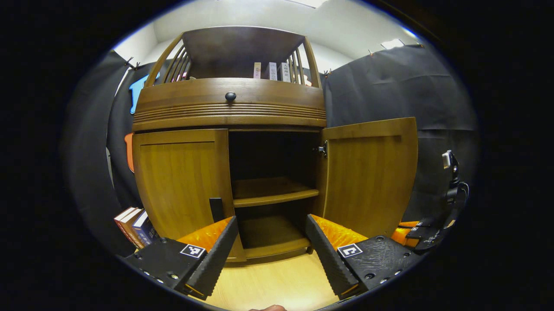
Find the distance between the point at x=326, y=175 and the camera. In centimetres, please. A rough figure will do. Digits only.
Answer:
40
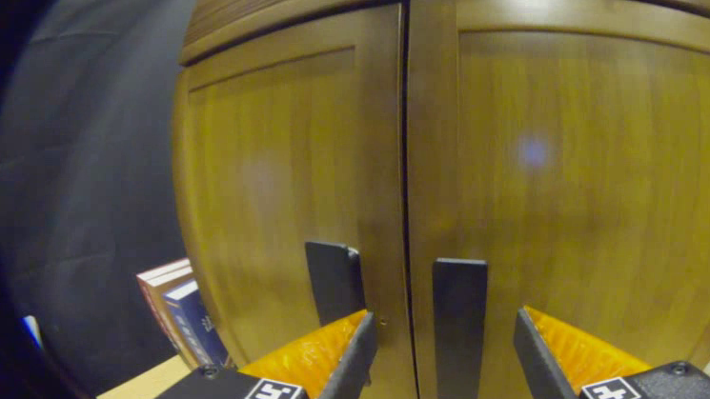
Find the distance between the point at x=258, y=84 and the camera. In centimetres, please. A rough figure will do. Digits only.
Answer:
23
